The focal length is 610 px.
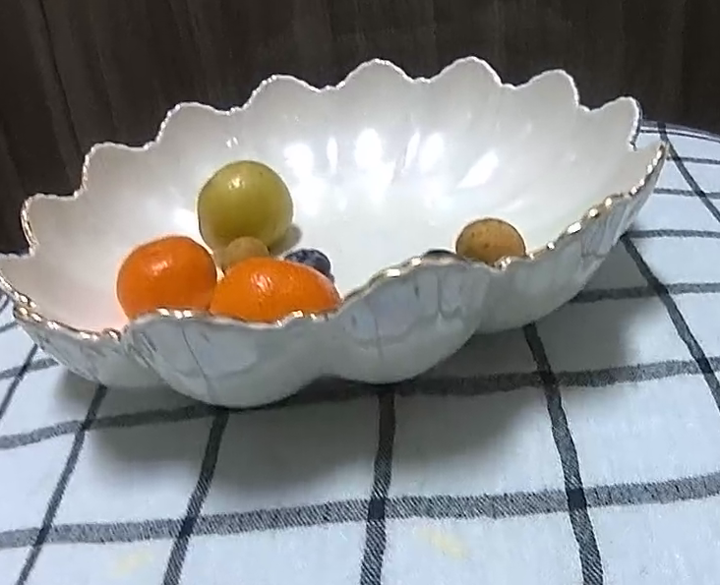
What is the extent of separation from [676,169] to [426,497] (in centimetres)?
28.4

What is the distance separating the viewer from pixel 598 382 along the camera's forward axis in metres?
0.19

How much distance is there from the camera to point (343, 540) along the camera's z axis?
0.522 ft

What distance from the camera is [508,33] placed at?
659 millimetres

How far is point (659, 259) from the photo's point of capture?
25.7 centimetres

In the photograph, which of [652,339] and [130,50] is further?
[130,50]

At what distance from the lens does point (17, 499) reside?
0.20 meters

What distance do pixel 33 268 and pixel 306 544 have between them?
170 mm

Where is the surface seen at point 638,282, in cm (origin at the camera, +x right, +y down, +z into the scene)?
(11.9, -0.8, 24.3)

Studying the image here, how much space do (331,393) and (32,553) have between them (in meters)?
0.12

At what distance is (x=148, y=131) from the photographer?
0.75 metres

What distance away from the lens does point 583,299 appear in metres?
0.24

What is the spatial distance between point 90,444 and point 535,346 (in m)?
0.17

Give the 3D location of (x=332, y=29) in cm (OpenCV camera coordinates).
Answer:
(-4.4, -31.5, 67.1)

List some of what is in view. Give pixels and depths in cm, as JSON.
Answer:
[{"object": "checked table cloth", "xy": [393, 478], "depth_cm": 17.5}, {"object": "scalloped bowl", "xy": [393, 339], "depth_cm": 16.0}]

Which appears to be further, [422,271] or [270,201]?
[270,201]

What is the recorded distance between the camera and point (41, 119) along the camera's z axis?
728 millimetres
